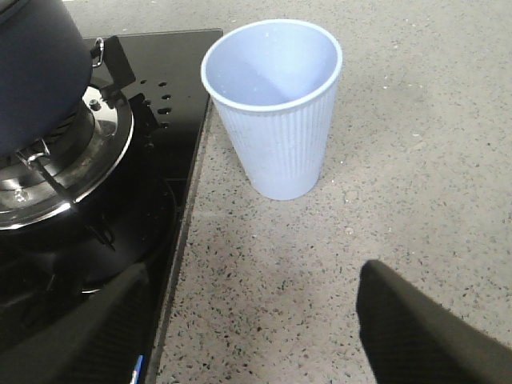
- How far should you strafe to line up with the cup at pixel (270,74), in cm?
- right: 1.0 cm
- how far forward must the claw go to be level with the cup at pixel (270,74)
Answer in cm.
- 18.7 cm
